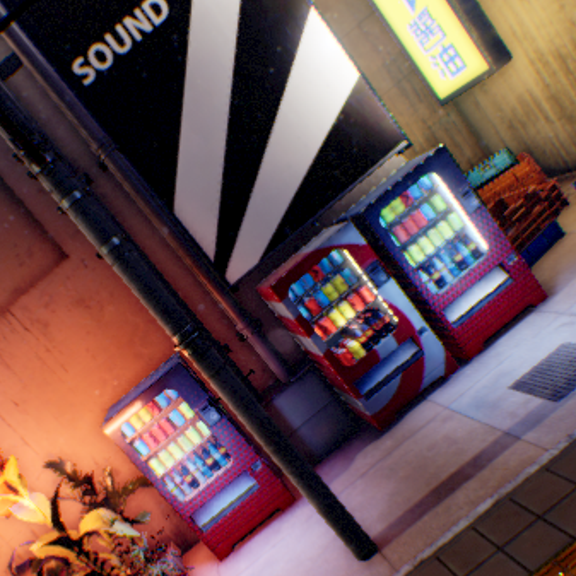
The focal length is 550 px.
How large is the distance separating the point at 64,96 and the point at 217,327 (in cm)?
306

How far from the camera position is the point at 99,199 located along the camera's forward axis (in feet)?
19.8

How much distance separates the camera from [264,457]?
251 inches

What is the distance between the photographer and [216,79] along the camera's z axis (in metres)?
6.44

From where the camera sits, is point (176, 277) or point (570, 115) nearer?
point (176, 277)

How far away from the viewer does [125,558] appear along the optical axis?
5533mm

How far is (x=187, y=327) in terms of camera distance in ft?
13.5

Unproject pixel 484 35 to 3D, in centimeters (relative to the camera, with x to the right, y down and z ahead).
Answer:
(277, -363, 928)

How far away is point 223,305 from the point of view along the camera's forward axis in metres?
6.32

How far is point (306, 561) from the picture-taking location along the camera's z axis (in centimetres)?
491

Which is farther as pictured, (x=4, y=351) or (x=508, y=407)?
(x=4, y=351)

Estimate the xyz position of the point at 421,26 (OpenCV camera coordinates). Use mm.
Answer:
(2012, -4093, 9947)

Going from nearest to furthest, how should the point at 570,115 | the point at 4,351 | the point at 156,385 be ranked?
the point at 156,385 → the point at 4,351 → the point at 570,115

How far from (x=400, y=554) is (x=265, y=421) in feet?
4.96

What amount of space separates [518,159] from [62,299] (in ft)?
24.8

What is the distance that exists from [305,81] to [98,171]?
2561 millimetres

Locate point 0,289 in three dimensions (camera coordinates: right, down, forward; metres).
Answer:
(-3.52, 0.02, 6.29)

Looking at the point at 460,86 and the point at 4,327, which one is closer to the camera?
the point at 4,327

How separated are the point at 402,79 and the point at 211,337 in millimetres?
6937

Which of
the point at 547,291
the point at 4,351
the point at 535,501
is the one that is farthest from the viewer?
the point at 547,291

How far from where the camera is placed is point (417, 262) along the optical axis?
642 centimetres

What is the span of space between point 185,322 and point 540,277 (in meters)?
4.89

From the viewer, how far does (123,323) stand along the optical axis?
6.37 meters
